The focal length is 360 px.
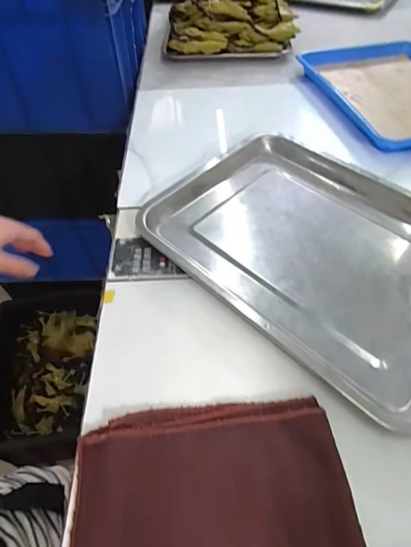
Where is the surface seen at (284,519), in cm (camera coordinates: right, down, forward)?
(5.3, 16.8, 24.7)

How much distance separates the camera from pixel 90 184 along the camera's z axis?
2.495 ft

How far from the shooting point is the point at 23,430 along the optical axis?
2.860 feet

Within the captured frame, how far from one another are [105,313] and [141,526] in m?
0.183

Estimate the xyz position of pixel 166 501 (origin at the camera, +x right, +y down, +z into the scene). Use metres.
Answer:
(-0.028, 0.162, 0.257)

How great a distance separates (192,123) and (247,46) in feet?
0.570

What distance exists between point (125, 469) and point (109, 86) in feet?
1.926

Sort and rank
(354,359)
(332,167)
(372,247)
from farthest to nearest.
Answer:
(332,167) > (372,247) > (354,359)

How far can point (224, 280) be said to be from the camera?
1.268ft

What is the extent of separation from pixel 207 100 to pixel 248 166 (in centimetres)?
25.9

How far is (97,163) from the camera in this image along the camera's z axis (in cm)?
71.6

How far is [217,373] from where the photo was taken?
320 millimetres

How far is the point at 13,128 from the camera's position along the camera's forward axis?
68.4cm

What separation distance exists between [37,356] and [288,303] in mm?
803

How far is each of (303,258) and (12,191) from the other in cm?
66.3

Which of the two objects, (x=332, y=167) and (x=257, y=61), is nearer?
(x=332, y=167)

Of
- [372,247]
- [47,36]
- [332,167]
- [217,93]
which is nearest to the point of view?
[372,247]

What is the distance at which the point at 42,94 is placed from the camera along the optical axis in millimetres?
651

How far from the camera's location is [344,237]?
41.1 cm

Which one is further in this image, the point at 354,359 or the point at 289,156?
the point at 289,156

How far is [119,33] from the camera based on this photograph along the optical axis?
1.995 feet

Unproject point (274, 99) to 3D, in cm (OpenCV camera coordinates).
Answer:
(13.1, -33.1, 69.1)

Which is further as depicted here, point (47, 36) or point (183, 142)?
point (183, 142)
